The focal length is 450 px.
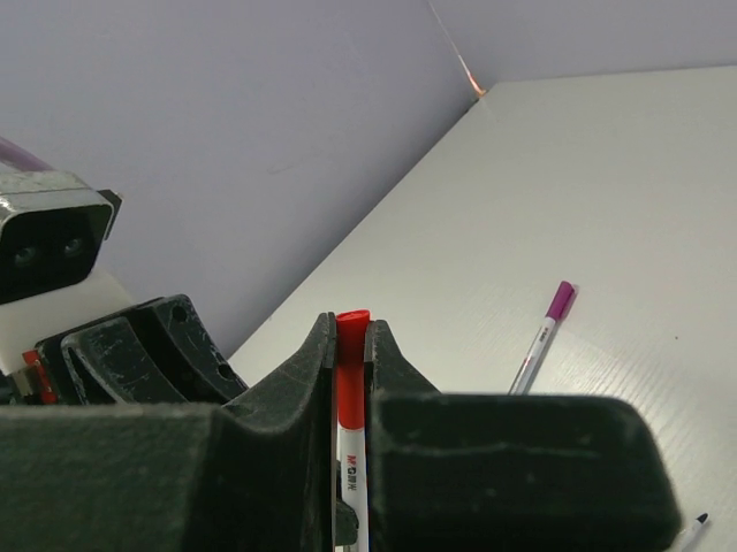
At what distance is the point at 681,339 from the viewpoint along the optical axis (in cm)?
33.9

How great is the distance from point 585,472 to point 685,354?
1.200 ft

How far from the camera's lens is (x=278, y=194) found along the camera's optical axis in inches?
28.34

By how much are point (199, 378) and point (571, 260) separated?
0.377m

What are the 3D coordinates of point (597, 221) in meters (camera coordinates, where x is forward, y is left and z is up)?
(0.460, -0.225, 0.053)

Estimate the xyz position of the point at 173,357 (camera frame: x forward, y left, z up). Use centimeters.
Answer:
(18.8, 8.5, -3.5)

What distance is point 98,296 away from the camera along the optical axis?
0.188 metres

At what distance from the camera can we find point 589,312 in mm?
398

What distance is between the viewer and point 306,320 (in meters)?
0.647

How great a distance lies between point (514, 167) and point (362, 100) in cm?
28.9

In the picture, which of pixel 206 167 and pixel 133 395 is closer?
pixel 133 395

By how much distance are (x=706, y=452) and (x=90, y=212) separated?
1.200 feet

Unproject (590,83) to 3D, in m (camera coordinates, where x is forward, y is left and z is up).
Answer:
(0.627, -0.297, 0.265)

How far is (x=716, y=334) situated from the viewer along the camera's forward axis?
327 mm

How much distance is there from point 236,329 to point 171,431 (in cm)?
75.3

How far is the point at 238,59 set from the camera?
0.634 m

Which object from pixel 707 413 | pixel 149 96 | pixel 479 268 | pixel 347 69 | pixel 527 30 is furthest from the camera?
pixel 347 69

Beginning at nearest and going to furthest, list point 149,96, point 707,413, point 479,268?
1. point 707,413
2. point 479,268
3. point 149,96

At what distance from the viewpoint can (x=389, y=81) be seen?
2.488 ft

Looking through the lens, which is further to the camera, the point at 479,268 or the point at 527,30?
the point at 527,30

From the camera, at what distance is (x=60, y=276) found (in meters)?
0.173

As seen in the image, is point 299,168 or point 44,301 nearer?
point 44,301

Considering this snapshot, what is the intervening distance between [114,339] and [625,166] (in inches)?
19.95
